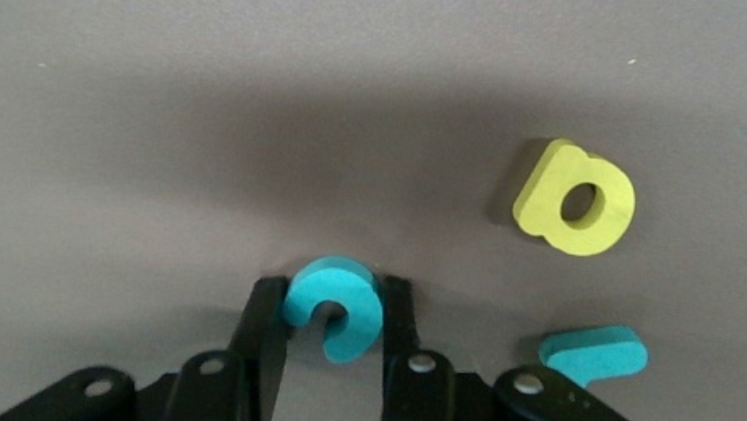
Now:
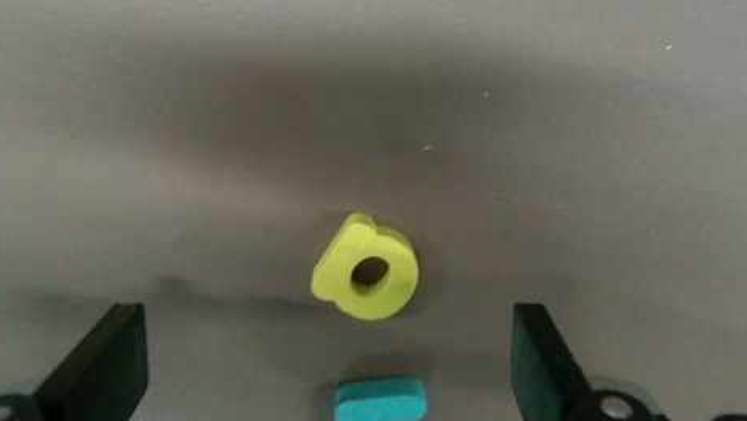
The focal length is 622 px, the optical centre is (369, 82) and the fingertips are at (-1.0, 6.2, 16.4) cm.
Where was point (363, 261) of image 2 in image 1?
[574, 188]
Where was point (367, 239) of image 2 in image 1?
[577, 163]
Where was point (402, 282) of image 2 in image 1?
[618, 210]
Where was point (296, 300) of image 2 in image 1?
[495, 242]
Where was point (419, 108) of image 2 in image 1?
[622, 28]
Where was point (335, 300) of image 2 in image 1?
[544, 234]
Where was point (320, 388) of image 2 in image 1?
[521, 342]
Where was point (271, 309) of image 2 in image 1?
[464, 257]
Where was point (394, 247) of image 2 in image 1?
[608, 171]
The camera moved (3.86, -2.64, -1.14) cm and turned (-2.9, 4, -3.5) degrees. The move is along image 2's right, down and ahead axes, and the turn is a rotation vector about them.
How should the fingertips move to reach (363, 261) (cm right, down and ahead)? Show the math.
In image 1: (574, 188)
Lens distortion: small
Without the rotation = (574, 188) rotated by (2.9, -4, 3.5) degrees = (520, 165)
Disparity in x = 520 − 363 = 157 px
Pixels from centre = 520 − 369 = 151 px
Depth = (focal length × move right − pixels from centre × move ahead) ÷ disparity = (622 × 3.86 − 151 × (-1.14)) ÷ 157 = (2400.92 − (-172.14)) ÷ 157 = 2573.06 ÷ 157 = 16.4 cm
Right of the camera = (x − centre x) × depth ÷ focal length = (363 − 369) × 16.4 ÷ 622 = -0.2 cm
Down from the camera = (y − centre y) × depth ÷ focal length = (261 − 82) × 16.4 ÷ 622 = 4.7 cm
Offset = (right, down, depth) − fingertips = (-0.2, 4.7, 16.4) − (-1.0, 6.2, 16.4) = (0.8, -1.5, 0.0) cm
If I closed now, would that point be between the fingertips? maybe
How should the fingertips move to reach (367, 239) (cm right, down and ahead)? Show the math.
In image 1: (577, 163)
Lens distortion: small
Without the rotation = (577, 163) rotated by (2.9, -4, 3.5) degrees = (525, 141)
Disparity in x = 525 − 367 = 158 px
Pixels from centre = 525 − 369 = 156 px
Depth = (focal length × move right − pixels from centre × move ahead) ÷ disparity = (622 × 3.86 − 156 × (-1.14)) ÷ 158 = (2400.92 − (-177.84)) ÷ 158 = 2578.76 ÷ 158 = 16.3 cm
Right of the camera = (x − centre x) × depth ÷ focal length = (367 − 369) × 16.3 ÷ 622 = -0.1 cm
Down from the camera = (y − centre y) × depth ÷ focal length = (239 − 82) × 16.3 ÷ 622 = 4.1 cm
Offset = (right, down, depth) − fingertips = (-0.1, 4.1, 16.3) − (-1.0, 6.2, 16.4) = (0.9, -2.1, -0.1) cm
If I closed now, would that point be between the fingertips? no
